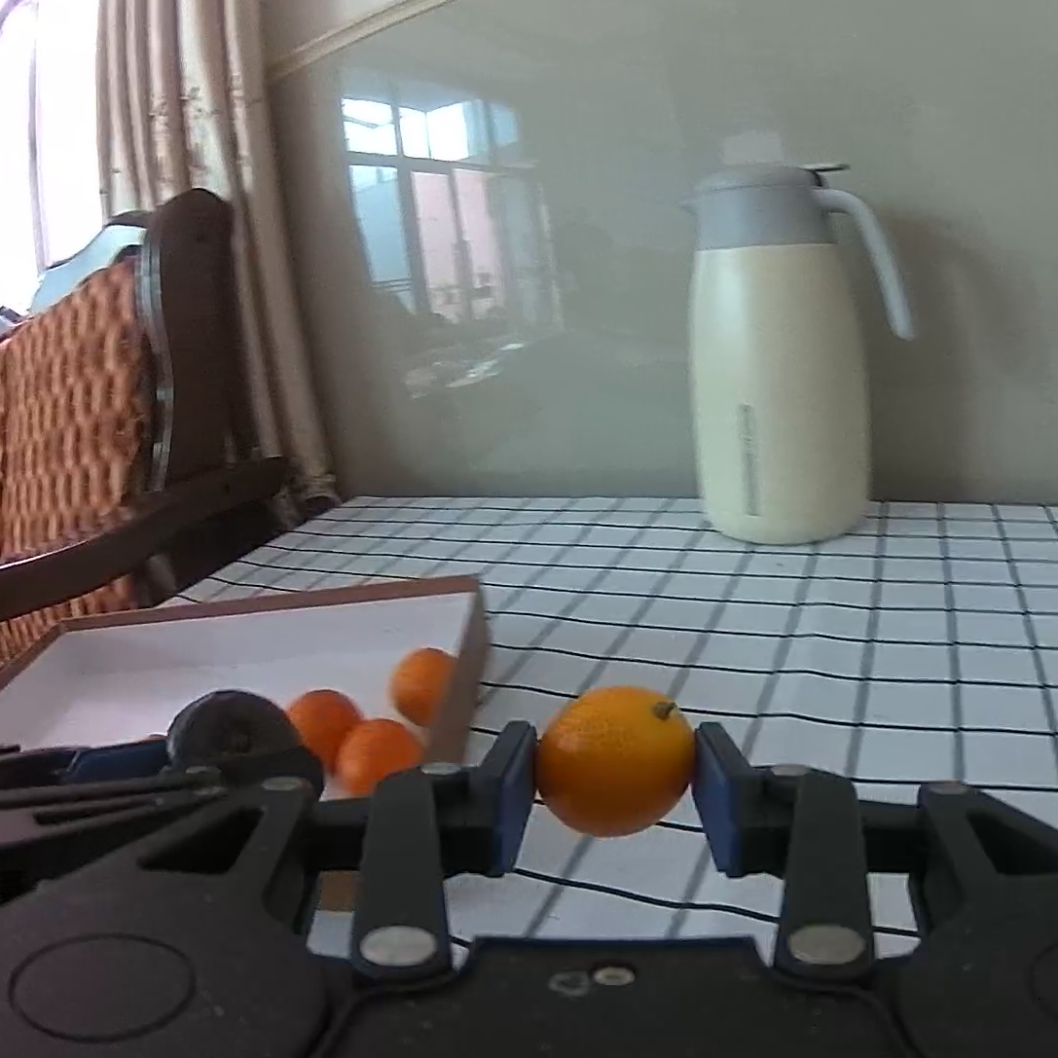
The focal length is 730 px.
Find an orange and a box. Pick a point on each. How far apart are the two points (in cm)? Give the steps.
Orange: pixel (614, 758), depth ≈ 13.0 cm
Box: pixel (264, 637), depth ≈ 42.6 cm
Difference in the image plane ≈ 22.5 cm
Depth difference = 42.6 - 13.0 = 29.6 cm
Total distance = sqrt(difference in the image plane^2 + depth difference^2) = sqrt(22.5^2 + 29.6^2) = 37.2 cm
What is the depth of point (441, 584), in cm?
41.7
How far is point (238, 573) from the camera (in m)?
0.61
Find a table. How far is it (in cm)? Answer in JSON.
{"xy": [1023, 645], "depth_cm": 35.5}
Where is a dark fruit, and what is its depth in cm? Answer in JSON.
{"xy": [228, 730], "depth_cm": 18.2}
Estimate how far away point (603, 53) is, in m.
0.55
